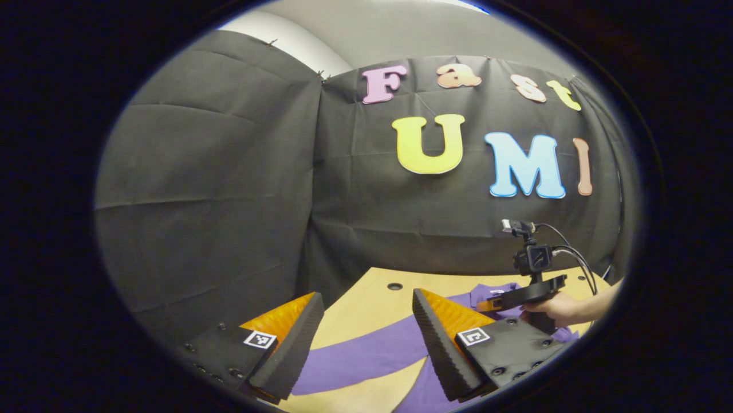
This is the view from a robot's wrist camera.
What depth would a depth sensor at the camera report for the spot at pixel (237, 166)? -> 551 mm
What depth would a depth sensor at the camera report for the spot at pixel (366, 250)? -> 782 mm
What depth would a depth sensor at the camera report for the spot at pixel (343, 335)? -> 338 mm
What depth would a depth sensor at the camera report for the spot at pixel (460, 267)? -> 655 mm
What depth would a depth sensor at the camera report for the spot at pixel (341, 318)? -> 412 mm
